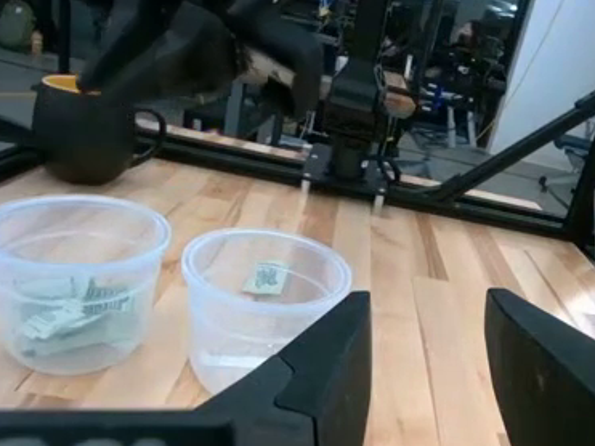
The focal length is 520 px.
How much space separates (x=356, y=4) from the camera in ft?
2.131

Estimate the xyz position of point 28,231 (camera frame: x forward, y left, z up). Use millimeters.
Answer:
(356, 165, -5)

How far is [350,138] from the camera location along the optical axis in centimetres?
71.3

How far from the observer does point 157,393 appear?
1.088ft

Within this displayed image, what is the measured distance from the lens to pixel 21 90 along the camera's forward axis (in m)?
3.783

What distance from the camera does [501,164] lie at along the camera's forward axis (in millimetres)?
697

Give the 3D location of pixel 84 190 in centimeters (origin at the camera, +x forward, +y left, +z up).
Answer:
(60.5, 22.5, 3.6)

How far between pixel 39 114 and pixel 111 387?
1.195 ft

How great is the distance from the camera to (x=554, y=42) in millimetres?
3019

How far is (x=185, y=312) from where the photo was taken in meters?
0.419

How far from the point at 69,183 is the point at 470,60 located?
10.279 feet

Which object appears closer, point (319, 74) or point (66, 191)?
point (319, 74)

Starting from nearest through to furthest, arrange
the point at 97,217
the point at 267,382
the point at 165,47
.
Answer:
1. the point at 267,382
2. the point at 165,47
3. the point at 97,217

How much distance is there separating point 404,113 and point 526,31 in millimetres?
2867

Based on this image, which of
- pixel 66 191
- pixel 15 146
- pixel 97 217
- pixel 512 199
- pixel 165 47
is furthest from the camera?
pixel 512 199

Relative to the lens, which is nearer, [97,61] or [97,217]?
[97,61]

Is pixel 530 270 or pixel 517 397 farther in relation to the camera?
pixel 530 270

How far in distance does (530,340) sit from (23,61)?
4.991m

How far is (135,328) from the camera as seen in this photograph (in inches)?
13.82

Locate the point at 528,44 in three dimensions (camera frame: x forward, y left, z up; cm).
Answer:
(306.5, -144.9, 113.0)

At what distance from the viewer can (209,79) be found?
0.335 metres

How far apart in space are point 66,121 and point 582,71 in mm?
3312

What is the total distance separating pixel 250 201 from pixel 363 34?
25.1cm
